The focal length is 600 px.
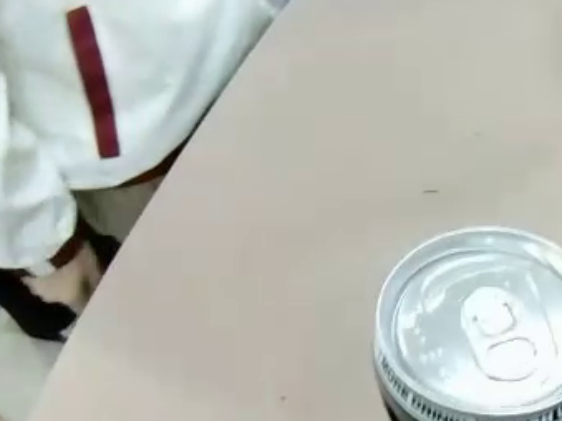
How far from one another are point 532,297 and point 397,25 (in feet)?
1.249

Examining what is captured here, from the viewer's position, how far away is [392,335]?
0.130 metres

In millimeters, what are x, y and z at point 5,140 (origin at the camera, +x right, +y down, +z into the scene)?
(-238, -65, 482)

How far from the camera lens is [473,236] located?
0.468 feet

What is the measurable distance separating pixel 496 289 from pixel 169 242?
239 millimetres

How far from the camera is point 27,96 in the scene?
0.504 m

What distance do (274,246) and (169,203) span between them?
7.9cm

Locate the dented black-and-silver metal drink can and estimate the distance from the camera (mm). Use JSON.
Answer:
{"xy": [494, 358], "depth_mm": 120}

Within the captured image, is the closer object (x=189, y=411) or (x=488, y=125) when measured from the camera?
(x=189, y=411)

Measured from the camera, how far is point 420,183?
0.339 m

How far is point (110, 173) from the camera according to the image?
563 mm

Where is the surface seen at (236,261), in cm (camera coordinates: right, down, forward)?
(-2.4, 2.7, 32.4)

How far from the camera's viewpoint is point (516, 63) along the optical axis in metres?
0.410

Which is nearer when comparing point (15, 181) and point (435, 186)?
point (435, 186)

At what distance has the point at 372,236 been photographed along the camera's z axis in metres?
0.318

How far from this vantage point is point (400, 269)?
14.1 cm

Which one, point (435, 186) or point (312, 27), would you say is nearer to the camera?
point (435, 186)

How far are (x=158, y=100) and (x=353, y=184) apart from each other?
0.269 m
